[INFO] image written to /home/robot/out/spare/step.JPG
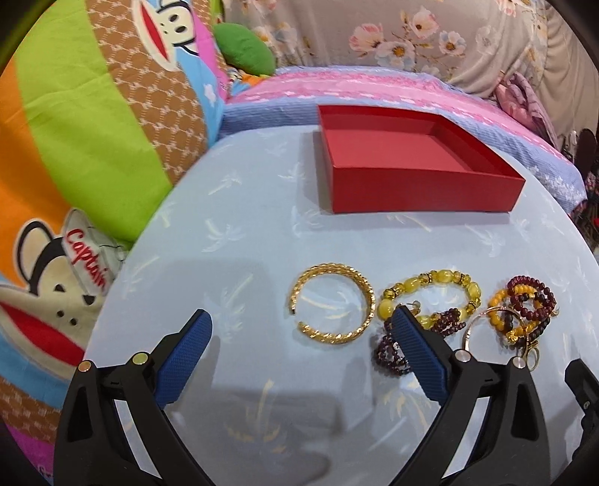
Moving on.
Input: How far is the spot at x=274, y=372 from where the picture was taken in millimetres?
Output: 120mm.
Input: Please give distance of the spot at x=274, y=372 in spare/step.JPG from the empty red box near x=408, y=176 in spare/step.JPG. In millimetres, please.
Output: 180mm.
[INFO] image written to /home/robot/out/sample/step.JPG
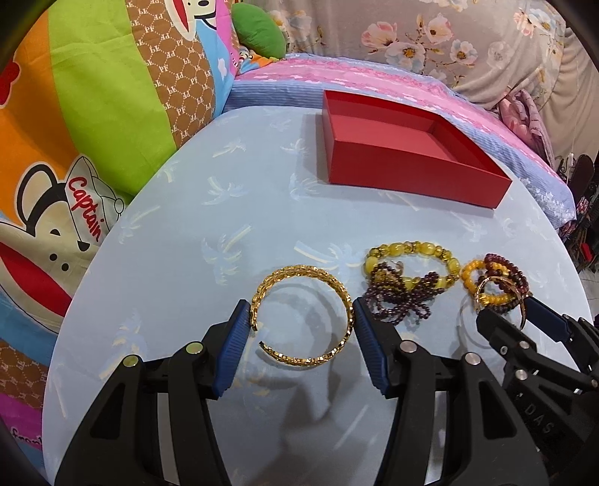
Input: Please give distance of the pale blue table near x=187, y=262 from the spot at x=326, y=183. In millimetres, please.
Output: 150mm.
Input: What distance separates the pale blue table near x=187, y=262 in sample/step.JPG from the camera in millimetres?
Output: 156mm.
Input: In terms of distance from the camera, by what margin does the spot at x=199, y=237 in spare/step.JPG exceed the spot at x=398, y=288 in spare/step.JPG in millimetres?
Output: 54mm.
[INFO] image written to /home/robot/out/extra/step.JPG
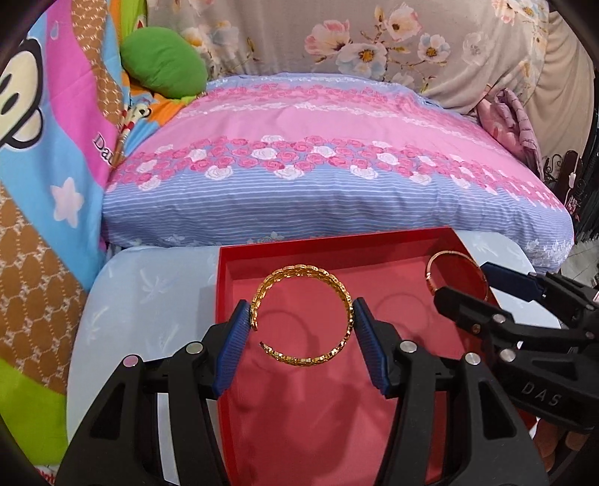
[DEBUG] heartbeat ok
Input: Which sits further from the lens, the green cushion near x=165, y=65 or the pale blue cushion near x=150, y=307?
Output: The green cushion.
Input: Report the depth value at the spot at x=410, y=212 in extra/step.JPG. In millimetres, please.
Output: 287mm.
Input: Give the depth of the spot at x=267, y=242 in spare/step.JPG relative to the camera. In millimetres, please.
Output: 192mm.
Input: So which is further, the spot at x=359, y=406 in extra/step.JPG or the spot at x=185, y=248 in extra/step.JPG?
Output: The spot at x=185, y=248 in extra/step.JPG.
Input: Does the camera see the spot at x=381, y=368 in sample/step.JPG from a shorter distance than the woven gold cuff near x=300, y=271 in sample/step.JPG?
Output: Yes.
